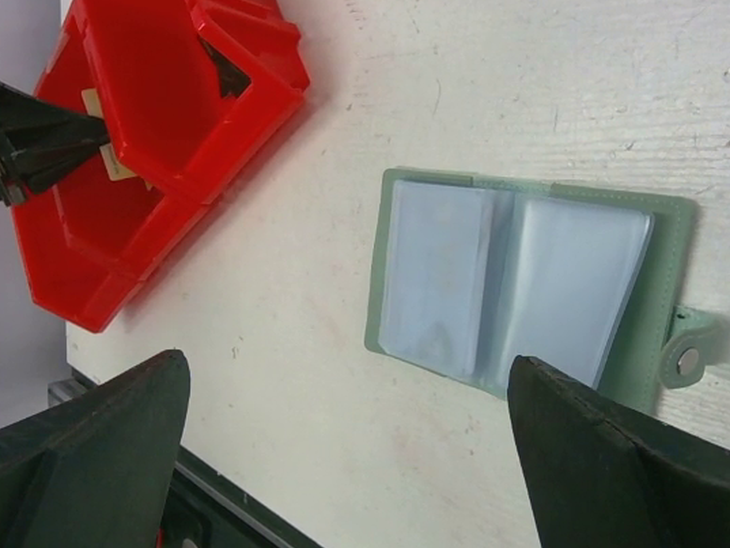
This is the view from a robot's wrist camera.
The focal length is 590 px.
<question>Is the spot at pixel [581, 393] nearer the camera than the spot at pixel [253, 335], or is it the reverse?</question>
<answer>the spot at pixel [581, 393]</answer>
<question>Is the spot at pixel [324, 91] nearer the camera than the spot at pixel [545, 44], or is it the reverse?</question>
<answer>the spot at pixel [545, 44]</answer>
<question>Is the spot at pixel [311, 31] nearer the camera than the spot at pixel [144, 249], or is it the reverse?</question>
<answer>the spot at pixel [311, 31]</answer>
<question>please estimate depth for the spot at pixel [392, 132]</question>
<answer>0.332 m</answer>
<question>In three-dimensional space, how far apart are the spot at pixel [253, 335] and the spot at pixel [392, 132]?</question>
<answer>0.190 m</answer>
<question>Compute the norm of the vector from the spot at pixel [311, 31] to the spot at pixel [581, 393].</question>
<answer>0.324 m</answer>
